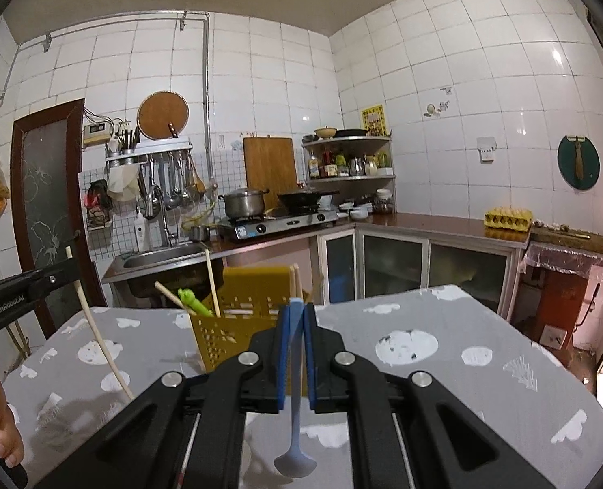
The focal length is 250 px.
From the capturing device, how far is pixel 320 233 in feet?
4.944

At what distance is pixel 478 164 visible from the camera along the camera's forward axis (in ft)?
4.317

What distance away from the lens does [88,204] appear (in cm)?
111.8

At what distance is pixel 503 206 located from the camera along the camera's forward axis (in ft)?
4.025

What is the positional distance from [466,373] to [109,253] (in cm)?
180.6

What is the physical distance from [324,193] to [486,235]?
1055 millimetres

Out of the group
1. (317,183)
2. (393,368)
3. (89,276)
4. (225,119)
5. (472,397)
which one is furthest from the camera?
(317,183)

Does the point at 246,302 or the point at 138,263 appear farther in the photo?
the point at 138,263

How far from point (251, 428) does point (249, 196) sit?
1.280 metres

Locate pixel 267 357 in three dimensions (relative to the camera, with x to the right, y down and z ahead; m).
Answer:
(-0.011, 0.038, 0.076)

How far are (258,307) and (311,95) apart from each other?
2217 mm

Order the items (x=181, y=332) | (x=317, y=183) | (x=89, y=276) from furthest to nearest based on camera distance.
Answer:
(x=317, y=183) → (x=89, y=276) → (x=181, y=332)

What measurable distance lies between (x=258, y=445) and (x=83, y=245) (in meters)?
1.674

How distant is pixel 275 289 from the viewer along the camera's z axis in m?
0.348

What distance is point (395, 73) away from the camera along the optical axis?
1617mm

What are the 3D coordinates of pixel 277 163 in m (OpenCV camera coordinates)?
(-0.186, -0.638, 1.881)

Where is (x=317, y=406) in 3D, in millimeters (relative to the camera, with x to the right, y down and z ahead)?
(5, 47, 62)

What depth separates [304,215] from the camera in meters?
1.531

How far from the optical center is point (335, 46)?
2.010 metres

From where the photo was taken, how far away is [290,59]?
183.1 centimetres

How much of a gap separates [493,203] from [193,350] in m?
1.789

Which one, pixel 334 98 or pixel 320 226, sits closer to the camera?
pixel 320 226

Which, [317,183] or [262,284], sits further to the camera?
[317,183]
